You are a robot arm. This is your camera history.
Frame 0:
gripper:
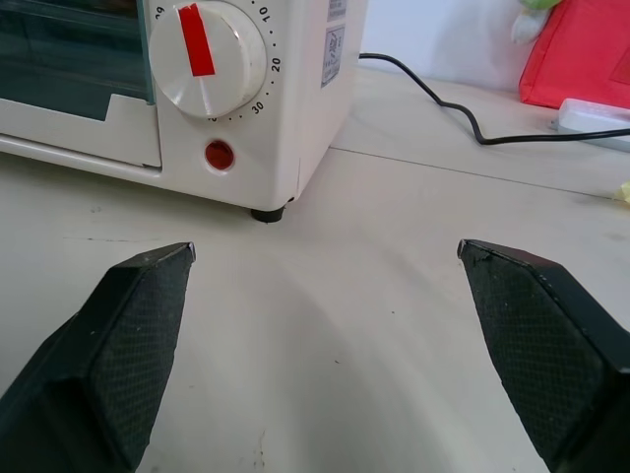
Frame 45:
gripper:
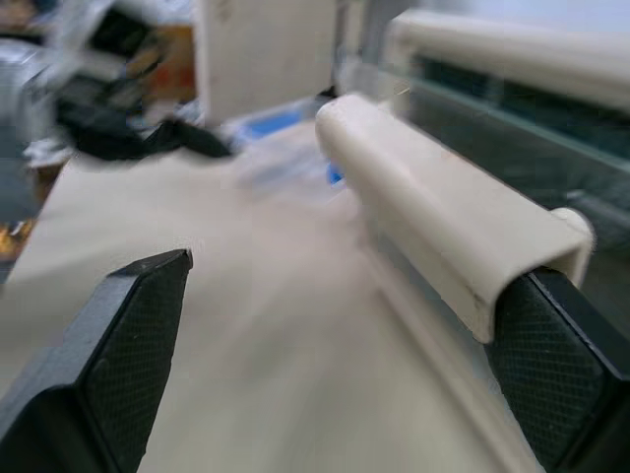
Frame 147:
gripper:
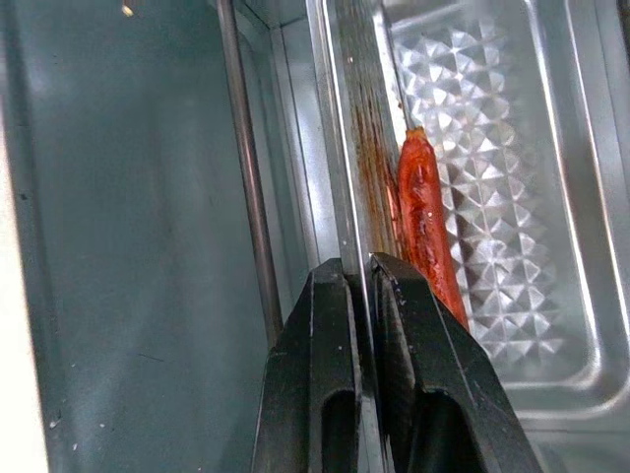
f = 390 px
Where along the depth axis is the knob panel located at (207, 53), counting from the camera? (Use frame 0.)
14 cm
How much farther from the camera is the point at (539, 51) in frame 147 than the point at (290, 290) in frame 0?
3 cm
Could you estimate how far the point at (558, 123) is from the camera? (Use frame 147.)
19 cm
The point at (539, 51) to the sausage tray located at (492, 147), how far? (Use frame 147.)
5 cm
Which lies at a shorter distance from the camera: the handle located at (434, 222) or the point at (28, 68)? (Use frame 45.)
the handle located at (434, 222)
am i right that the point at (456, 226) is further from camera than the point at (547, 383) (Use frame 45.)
yep
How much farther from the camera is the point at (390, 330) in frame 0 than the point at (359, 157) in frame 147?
5 cm
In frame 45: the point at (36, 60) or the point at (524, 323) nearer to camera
the point at (524, 323)
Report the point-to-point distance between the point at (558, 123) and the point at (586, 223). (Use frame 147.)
5 cm
